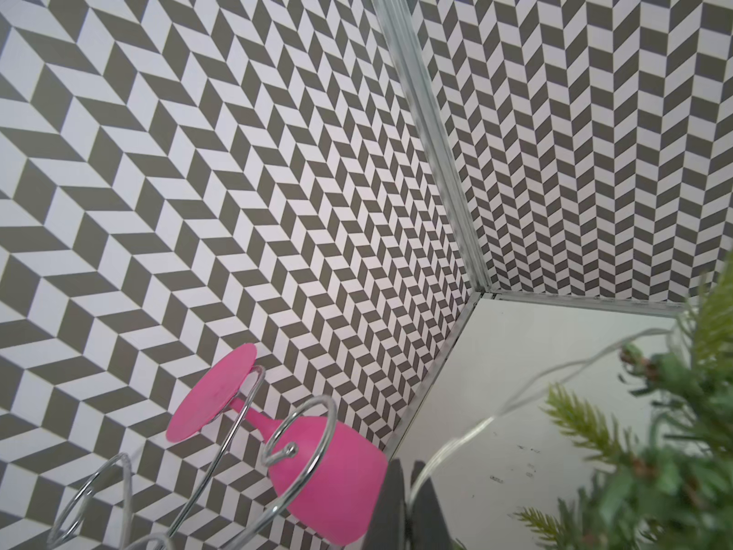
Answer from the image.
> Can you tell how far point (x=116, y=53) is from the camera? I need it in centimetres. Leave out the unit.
25.9
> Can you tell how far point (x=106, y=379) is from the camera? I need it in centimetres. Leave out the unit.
28.2
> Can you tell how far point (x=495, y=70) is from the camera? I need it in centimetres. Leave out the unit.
42.6
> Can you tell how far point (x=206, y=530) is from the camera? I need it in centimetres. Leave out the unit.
35.8
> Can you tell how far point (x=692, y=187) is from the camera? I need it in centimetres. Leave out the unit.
37.2
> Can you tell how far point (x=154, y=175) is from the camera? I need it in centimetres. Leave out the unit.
28.5
